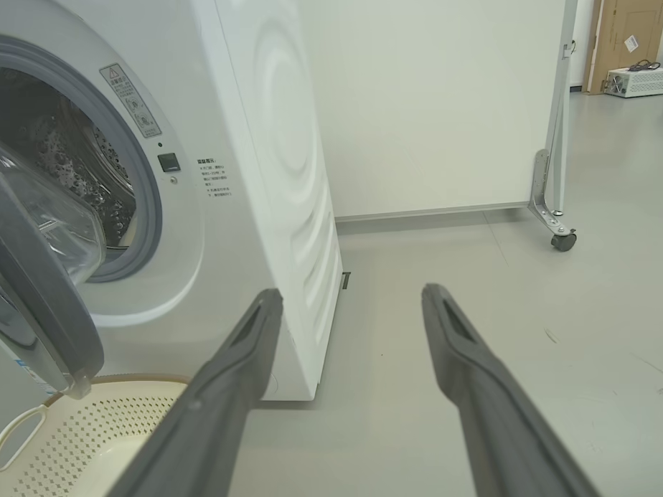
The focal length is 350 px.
<question>Please tell me whether the point at [617, 48] or the point at [140, 202] is farther from the camera. Answer in JSON.</question>
<answer>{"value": "point at [617, 48]"}</answer>
<question>Please tell me whether the point at [609, 22] or the point at [194, 328] is farther from the camera. Answer in JSON.</question>
<answer>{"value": "point at [609, 22]"}</answer>
<question>Please tell me whether the point at [423, 50] or the point at [628, 303] is farther from the camera. Answer in JSON.</question>
<answer>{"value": "point at [423, 50]"}</answer>
<question>How far away from the viewer does the point at [338, 488] sit in inches? Answer in JSON.</question>
<answer>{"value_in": 20.4}</answer>
<question>Find the real distance, not the image one, between the point at [617, 48] and the point at [338, 488]. In inches, please. Answer in JSON.</question>
<answer>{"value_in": 122.4}</answer>
<question>What is the true 3D distance from the point at [194, 328] to the point at [628, 303] in inches? Answer in JSON.</question>
<answer>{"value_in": 34.4}</answer>
<question>Find the real distance, not the image one, between the point at [423, 50] and the point at [140, 202]. In inches, please. Answer in JSON.</question>
<answer>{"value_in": 30.6}</answer>
